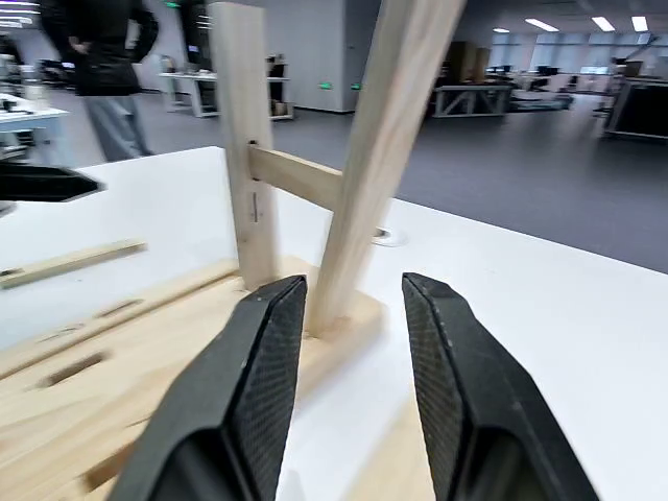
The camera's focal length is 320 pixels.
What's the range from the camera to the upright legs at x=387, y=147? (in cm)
15.3 cm
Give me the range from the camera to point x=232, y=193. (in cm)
24.9 cm
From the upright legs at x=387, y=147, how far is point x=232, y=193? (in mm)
146 mm
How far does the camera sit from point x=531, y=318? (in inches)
11.8 in
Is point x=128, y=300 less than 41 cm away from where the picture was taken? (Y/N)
Y
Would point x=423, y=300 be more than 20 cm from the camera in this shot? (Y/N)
N
